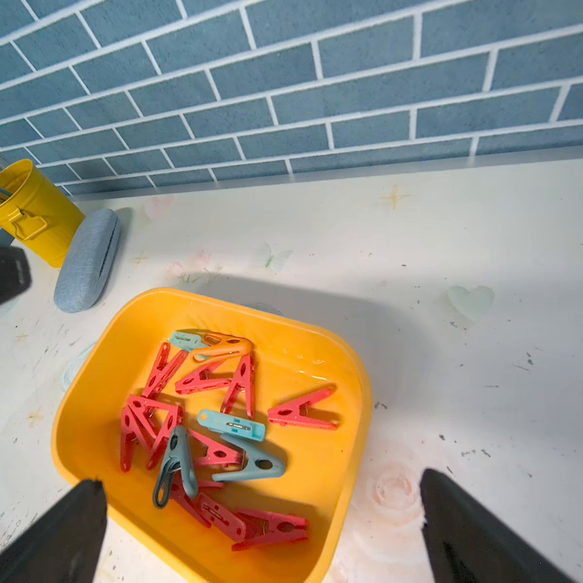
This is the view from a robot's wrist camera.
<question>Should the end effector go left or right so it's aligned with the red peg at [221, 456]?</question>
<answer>Left.</answer>
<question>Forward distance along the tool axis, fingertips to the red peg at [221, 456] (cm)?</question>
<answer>13.4 cm.</answer>
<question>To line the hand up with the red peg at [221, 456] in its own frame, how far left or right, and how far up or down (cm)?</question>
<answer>Left: 2.9 cm and down: 14.8 cm.</answer>
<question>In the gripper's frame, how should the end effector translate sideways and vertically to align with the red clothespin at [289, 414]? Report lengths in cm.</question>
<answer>Right: 2.9 cm and down: 11.2 cm.</answer>
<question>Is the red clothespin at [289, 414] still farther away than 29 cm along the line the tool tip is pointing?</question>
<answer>No.</answer>
